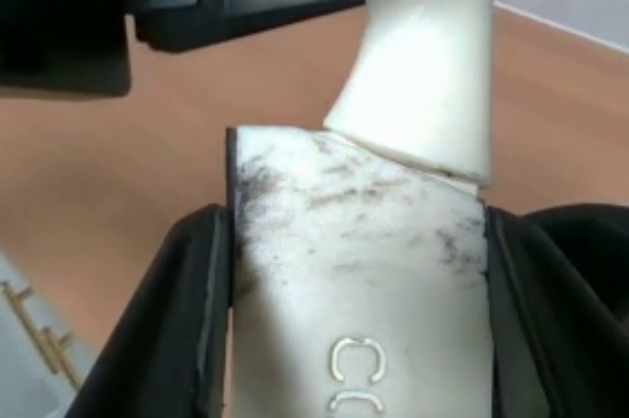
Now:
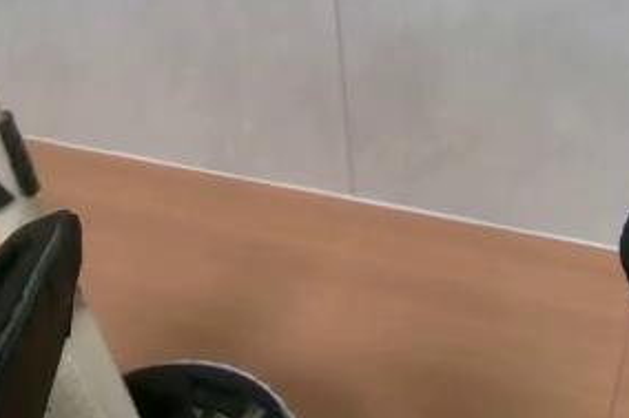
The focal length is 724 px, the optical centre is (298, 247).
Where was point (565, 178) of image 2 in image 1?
out of view
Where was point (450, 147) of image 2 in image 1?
out of view
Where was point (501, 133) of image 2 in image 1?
out of view
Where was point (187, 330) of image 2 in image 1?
[505, 185]
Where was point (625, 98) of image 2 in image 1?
out of view
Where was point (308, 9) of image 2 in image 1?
out of view
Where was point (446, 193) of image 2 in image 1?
out of view
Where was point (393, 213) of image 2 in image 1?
out of view
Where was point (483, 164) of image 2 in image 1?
out of view
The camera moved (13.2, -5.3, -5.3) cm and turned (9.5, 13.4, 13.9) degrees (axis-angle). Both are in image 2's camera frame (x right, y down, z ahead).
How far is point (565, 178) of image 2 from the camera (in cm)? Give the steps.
Same point in image 1: out of view, so can't triangulate
Depth by eye: about 69.2 cm
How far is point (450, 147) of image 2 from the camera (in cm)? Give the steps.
Same point in image 1: out of view, so can't triangulate
Depth by eye: about 73.2 cm
